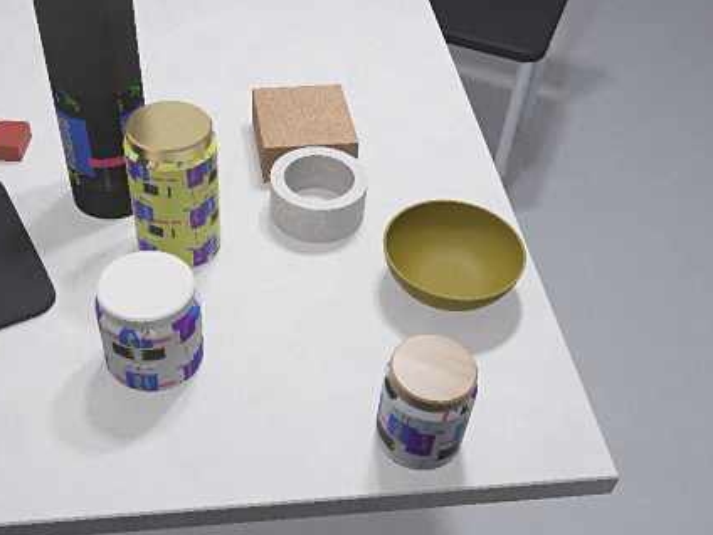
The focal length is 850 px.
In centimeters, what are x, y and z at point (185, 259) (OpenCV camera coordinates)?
(-17.0, -0.8, 84.0)

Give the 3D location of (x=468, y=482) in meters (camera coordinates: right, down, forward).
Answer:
(0.094, 0.180, 0.713)

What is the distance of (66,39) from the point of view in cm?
74.8

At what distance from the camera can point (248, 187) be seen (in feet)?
3.133

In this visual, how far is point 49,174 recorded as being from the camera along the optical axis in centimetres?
94.3

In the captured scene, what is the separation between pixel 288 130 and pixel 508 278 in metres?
0.299

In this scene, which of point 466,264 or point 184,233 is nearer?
point 184,233

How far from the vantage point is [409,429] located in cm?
67.4

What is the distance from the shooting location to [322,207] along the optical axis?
0.869 metres

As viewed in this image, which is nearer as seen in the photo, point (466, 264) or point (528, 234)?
point (466, 264)

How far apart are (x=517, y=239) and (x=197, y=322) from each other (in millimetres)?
334

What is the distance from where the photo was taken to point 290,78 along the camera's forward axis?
111.6 cm

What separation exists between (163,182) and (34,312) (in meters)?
0.177

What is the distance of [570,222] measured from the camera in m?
2.076

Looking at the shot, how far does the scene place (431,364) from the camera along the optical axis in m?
0.673

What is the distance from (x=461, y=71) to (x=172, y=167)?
1883 millimetres
